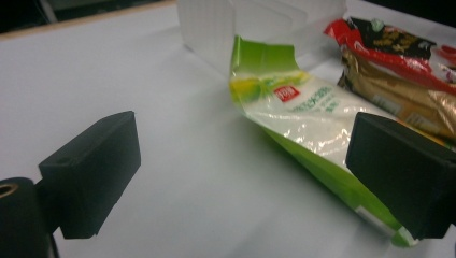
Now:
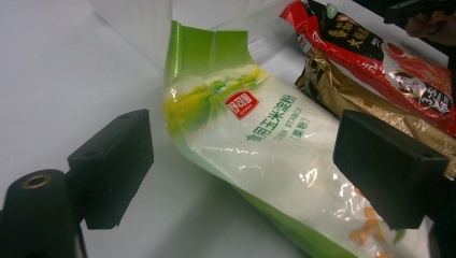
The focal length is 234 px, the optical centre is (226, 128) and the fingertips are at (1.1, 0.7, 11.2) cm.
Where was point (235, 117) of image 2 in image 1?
[280, 101]
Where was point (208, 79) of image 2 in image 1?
[260, 76]
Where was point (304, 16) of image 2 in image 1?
[346, 30]
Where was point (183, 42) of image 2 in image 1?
[242, 50]
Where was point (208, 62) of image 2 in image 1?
[260, 65]
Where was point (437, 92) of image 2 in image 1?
out of view
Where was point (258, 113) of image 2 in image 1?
[299, 99]
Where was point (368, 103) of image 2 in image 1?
[392, 83]
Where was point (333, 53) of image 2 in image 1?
[375, 57]
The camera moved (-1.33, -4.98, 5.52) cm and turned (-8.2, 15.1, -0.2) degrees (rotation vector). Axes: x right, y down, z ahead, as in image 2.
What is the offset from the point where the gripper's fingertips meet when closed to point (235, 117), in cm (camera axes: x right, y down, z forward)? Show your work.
Match in image 1: (280, 101)
Lens distortion: small
Without the rotation = (280, 101) rotated by (8.2, -15.1, 0.2) degrees = (218, 67)
Shift in y = 67 - 117 = -50 px
Pixels from centre = 67 - 128 = -61 px
Depth = (focal length × move down - pixels from centre × move ahead) / shift = (234 × (-4.98) - (-61) × 5.52) / (-50) = (-1165.32 - (-336.72)) / (-50) = -828.6 / (-50) = 16.6 cm
Right of the camera = (x - centre x) × depth / focal length = (235 - 226) × 16.6 / 234 = 0.6 cm
Down from the camera = (y - centre y) × depth / focal length = (117 - 128) × 16.6 / 234 = -0.8 cm
From the fingertips = (right, down, depth) - fingertips = (0.6, -0.8, 16.6) - (1.1, 0.7, 11.2) = (-0.5, -1.5, 5.4) cm
Is that point where the fingertips would close? no
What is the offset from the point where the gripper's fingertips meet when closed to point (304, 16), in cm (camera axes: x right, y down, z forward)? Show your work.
Match in image 1: (346, 30)
Lens distortion: small
Without the rotation = (346, 30) rotated by (8.2, -15.1, 0.2) degrees = (282, 0)
Shift in x = 282 - 304 = -22 px
Pixels from centre = 282 - 226 = 56 px
Depth = (focal length × move right - pixels from centre × move ahead) / shift = (234 × (-1.33) - 56 × 5.52) / (-22) = (-311.22 - 309.12) / (-22) = -620.34 / (-22) = 28.2 cm
Right of the camera = (x - centre x) × depth / focal length = (304 - 226) × 28.2 / 234 = 9.4 cm
Down from the camera = (y - centre y) × depth / focal length = (16 - 128) × 28.2 / 234 = -13.5 cm
From the fingertips = (right, down, depth) - fingertips = (9.4, -13.5, 28.2) - (1.1, 0.7, 11.2) = (8.3, -14.2, 17.0) cm
Is that point where the fingertips would close? no
